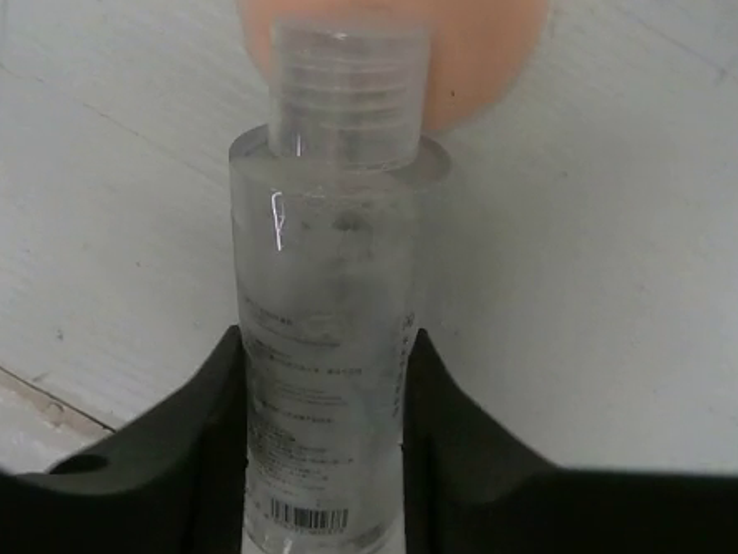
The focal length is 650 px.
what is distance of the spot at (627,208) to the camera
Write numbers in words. thirteen centimetres
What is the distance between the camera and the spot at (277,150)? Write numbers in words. twelve centimetres
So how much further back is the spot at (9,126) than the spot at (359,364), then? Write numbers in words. three centimetres
